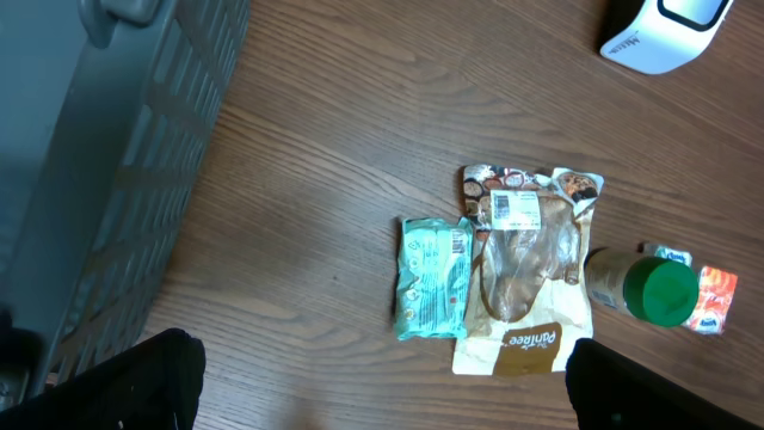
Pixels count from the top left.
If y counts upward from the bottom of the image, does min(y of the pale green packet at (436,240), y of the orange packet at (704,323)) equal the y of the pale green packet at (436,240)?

no

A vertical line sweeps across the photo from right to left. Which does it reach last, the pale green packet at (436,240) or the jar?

the pale green packet

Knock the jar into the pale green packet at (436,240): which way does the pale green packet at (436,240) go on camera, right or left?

left

